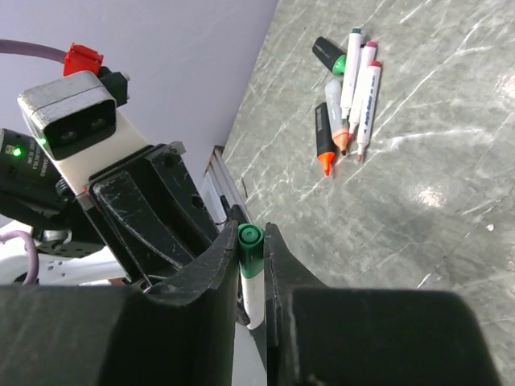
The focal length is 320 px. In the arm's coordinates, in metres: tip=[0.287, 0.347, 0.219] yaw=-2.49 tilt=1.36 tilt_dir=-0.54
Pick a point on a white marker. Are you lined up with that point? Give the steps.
White marker: pixel (372, 76)
Where the gripper would land if it went straight down: (481, 248)
Error right in the image ≈ -0.073 m
Error up in the image ≈ 0.194 m
Image right, in the arm's axes = (cos(yaw), sin(yaw)) = (cos(-2.49), sin(-2.49)) = (-0.795, -0.606)
Image up, in the arm's axes = (-sin(yaw), cos(yaw)) = (0.606, -0.795)
Move = error right · image right + error up · image up = -0.073 · (-0.795, -0.606) + 0.194 · (0.606, -0.795) = (0.176, -0.110) m
New position = tip + move = (0.287, 0.347) + (0.176, -0.110) = (0.463, 0.237) m
Length of the move = √(0.176² + (-0.110)²) = 0.208 m
Lined up (within 0.02 m)? 0.208 ≥ 0.02, so no
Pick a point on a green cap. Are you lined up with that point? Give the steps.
Green cap: pixel (251, 235)
Where the gripper would land if it went straight down: (481, 248)
Error right in the image ≈ 0.013 m, after correcting for the viewing angle (in raw pixels, the point is left of the landing spot)
Error up in the image ≈ -0.004 m
Image right, in the arm's axes = (cos(yaw), sin(yaw)) = (cos(-2.49), sin(-2.49)) = (-0.795, -0.606)
Image up, in the arm's axes = (-sin(yaw), cos(yaw)) = (0.606, -0.795)
Move = error right · image right + error up · image up = 0.013 · (-0.795, -0.606) + (-0.004) · (0.606, -0.795) = (-0.013, -0.005) m
New position = tip + move = (0.287, 0.347) + (-0.013, -0.005) = (0.274, 0.342) m
Length of the move = √((-0.013)² + (-0.005)²) = 0.014 m
Lined up (within 0.02 m)? 0.014 < 0.02, so yes
